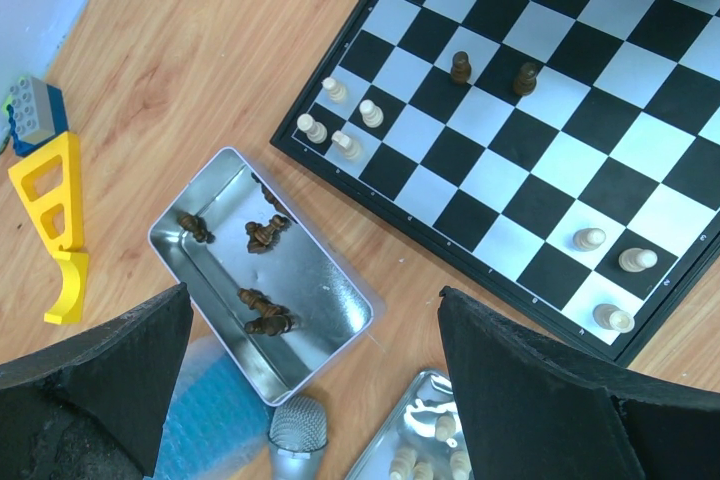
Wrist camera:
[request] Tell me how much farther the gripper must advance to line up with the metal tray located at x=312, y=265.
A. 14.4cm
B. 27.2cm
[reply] A.
